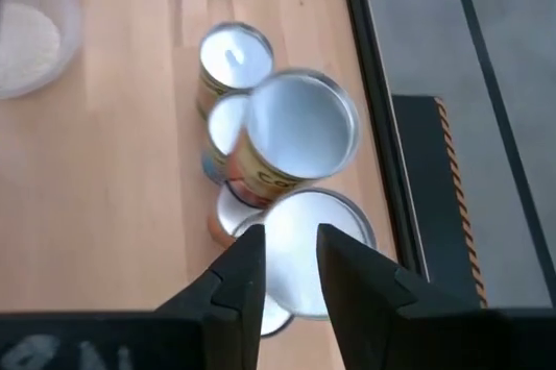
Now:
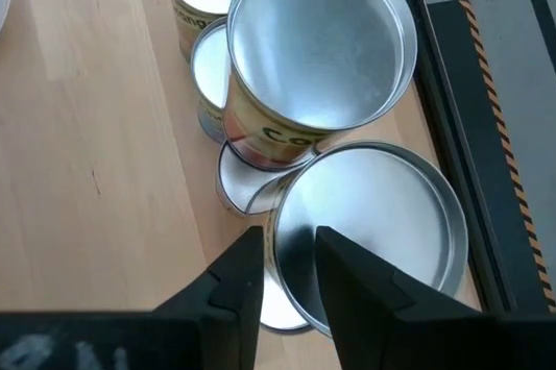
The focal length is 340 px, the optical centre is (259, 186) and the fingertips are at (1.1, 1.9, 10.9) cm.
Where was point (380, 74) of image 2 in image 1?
[338, 147]
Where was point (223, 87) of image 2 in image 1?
[231, 139]
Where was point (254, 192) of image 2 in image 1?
[240, 221]
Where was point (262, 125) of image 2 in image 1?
[257, 170]
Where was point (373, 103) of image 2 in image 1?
[332, 165]
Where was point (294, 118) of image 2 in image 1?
[279, 168]
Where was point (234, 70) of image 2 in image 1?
[244, 128]
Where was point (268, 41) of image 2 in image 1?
[266, 113]
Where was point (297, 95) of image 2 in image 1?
[285, 152]
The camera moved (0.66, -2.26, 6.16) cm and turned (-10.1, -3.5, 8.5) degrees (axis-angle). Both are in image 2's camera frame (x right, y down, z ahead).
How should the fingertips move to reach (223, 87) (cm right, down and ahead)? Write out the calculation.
In image 1: (231, 139)
Lens distortion: small
Without the rotation = (231, 139) rotated by (10.1, 3.5, -8.5) degrees = (240, 80)
Disparity in x = 240 − 223 = 17 px
Pixels from centre = 240 − 259 = -19 px
Depth = (focal length × move right − pixels from centre × move ahead) ÷ disparity = (340 × 0.66 − (-19) × 6.16) ÷ 17 = (224.4 − (-117.04)) ÷ 17 = 341.44 ÷ 17 = 20.1 cm
Right of the camera = (x − centre x) × depth ÷ focal length = (223 − 259) × 20.1 ÷ 340 = -2.1 cm
Down from the camera = (y − centre y) × depth ÷ focal length = (87 − 186) × 20.1 ÷ 340 = -5.9 cm
From the fingertips = (right, down, depth) − fingertips = (-2.1, -5.9, 20.1) − (1.1, 1.9, 10.9) = (-3.2, -7.8, 9.2) cm
Between the fingers? no
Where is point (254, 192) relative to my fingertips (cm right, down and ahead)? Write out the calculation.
In image 1: (240, 221)
Lens distortion: small
Without the rotation = (240, 221) rotated by (10.1, 3.5, -8.5) degrees = (262, 162)
Disparity in y = 162 − 192 = -30 px
Pixels from centre = 162 − 186 = -24 px
Depth = (focal length × move down − pixels from centre × move ahead) ÷ disparity = (340 × (-2.26) − (-24) × 6.16) ÷ (-30) = (-768.4 − (-147.84)) ÷ (-30) = -620.56 ÷ (-30) = 20.7 cm
Right of the camera = (x − centre x) × depth ÷ focal length = (254 − 259) × 20.7 ÷ 340 = -0.3 cm
Down from the camera = (y − centre y) × depth ÷ focal length = (192 − 186) × 20.7 ÷ 340 = 0.4 cm
From the fingertips = (right, down, depth) − fingertips = (-0.3, 0.4, 20.7) − (1.1, 1.9, 10.9) = (-1.4, -1.5, 9.8) cm
Between the fingers? no
